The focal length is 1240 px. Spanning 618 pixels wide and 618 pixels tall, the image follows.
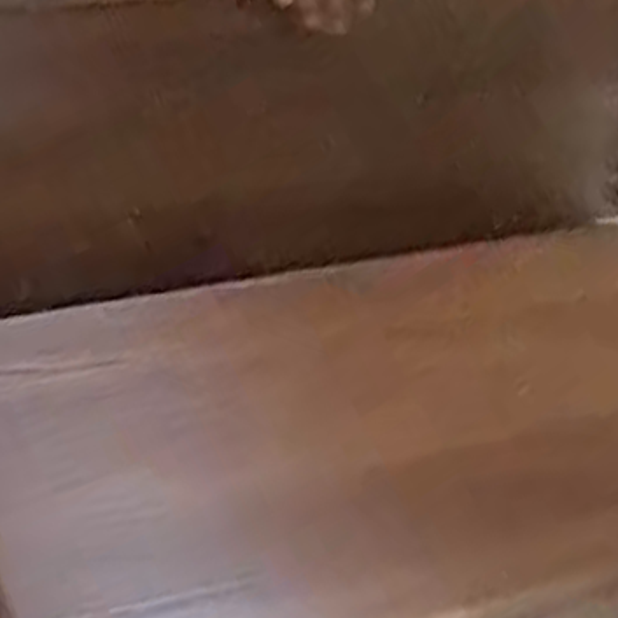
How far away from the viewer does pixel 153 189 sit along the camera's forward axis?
1073mm

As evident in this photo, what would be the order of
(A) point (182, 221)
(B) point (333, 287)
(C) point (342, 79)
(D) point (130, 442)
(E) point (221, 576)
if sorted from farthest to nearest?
(A) point (182, 221) > (C) point (342, 79) > (B) point (333, 287) > (D) point (130, 442) > (E) point (221, 576)

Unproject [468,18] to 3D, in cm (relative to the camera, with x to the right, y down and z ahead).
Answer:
(12.3, -22.2, 97.3)

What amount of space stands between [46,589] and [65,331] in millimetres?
223

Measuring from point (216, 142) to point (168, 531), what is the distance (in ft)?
1.444

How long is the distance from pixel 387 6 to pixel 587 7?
8.09 inches

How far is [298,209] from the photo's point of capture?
1.090m

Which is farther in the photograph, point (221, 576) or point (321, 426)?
point (321, 426)

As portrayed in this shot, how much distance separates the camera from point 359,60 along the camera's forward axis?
954 mm

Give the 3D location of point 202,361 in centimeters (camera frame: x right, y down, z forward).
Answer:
(-6.5, 3.3, 77.8)

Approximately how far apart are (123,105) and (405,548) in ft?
1.551

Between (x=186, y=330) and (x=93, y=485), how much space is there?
0.506ft

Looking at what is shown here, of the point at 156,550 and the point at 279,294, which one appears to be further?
the point at 279,294

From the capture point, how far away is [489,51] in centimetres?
101.0

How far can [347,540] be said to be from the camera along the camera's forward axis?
66.3 cm

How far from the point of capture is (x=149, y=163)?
3.425ft

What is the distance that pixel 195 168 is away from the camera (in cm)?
105.4

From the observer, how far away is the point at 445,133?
106.2 centimetres

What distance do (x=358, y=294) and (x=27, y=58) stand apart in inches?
11.51

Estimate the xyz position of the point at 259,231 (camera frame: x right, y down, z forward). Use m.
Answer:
(-0.041, -0.066, 1.099)

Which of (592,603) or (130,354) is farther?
(130,354)

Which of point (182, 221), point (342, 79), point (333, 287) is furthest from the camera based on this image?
point (182, 221)

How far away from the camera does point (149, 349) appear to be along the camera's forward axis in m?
0.789
